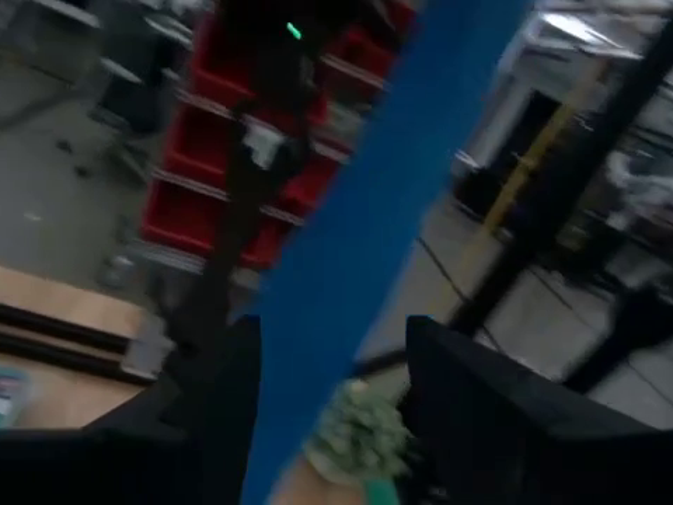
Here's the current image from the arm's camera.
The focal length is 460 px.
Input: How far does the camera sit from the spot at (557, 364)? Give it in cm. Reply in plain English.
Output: The spot at (557, 364) sits 329.9 cm from the camera.
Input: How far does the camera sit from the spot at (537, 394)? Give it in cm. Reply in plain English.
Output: The spot at (537, 394) sits 6.9 cm from the camera.
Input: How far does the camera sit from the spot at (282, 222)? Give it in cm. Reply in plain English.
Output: The spot at (282, 222) sits 213.0 cm from the camera.
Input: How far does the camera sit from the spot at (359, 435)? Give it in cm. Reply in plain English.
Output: The spot at (359, 435) sits 59.7 cm from the camera.
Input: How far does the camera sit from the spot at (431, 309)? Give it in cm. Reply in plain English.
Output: The spot at (431, 309) sits 330.8 cm from the camera.
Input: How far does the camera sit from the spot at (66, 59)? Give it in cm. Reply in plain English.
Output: The spot at (66, 59) sits 440.7 cm from the camera.
